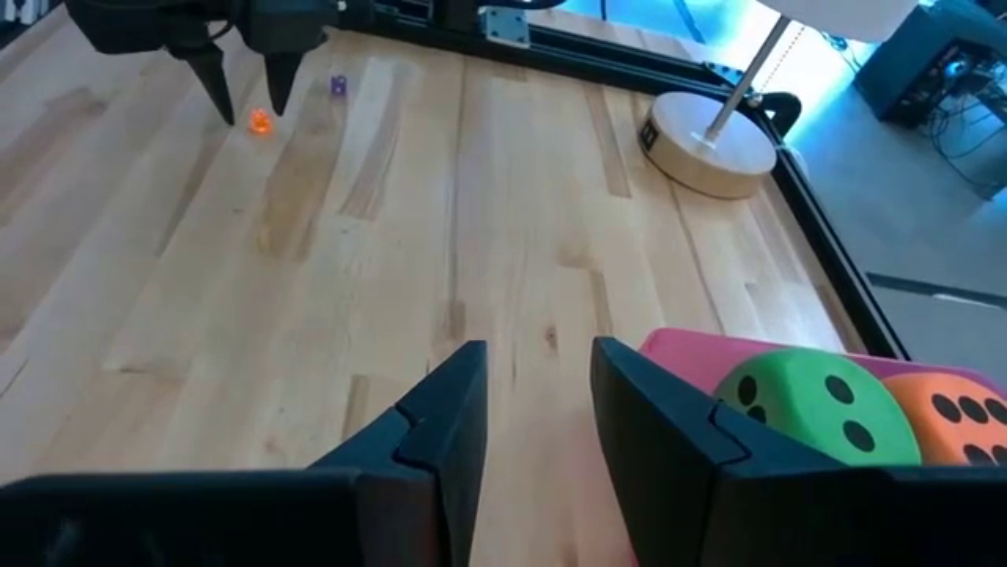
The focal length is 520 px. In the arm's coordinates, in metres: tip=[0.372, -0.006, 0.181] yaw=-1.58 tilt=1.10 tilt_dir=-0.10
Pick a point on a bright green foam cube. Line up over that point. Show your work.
Bright green foam cube: pixel (806, 413)
Going straight down, the gripper lands: below the picture
Offset right in the picture ≈ 0.169 m
Offset up in the picture ≈ 0.065 m
Picture right, in the arm's axes = (cos(yaw), sin(yaw)) = (cos(-1.58), sin(-1.58)) = (-0.009, -1.000)
Picture up, in the arm's axes = (-sin(yaw), cos(yaw)) = (1.000, -0.009)
Move = offset right × picture right + offset up × picture up = 0.169 × (-0.009, -1.000) + 0.065 × (1.000, -0.009) = (0.063, -0.170) m
Target = tip + move = (0.372, -0.006) + (0.063, -0.170) = (0.435, -0.176) m
Length of the move = √(0.063² + (-0.170)²) = 0.181 m
Lined up to begin with (within 0.02 m)? 0.181 ≥ 0.02, so no
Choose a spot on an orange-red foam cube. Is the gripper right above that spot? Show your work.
Orange-red foam cube: pixel (959, 416)
Going straight down, the gripper lands: below the picture
Offset right in the picture ≈ 0.270 m
Offset up in the picture ≈ 0.073 m
Picture right, in the arm's axes = (cos(yaw), sin(yaw)) = (cos(-1.58), sin(-1.58)) = (-0.009, -1.000)
Picture up, in the arm's axes = (-sin(yaw), cos(yaw)) = (1.000, -0.009)
Move = offset right × picture right + offset up × picture up = 0.270 × (-0.009, -1.000) + 0.073 × (1.000, -0.009) = (0.071, -0.271) m
Target = tip + move = (0.372, -0.006) + (0.071, -0.271) = (0.443, -0.277) m
Length of the move = √(0.071² + (-0.271)²) = 0.280 m
Lined up (within 0.02 m)? 0.280 ≥ 0.02, so no
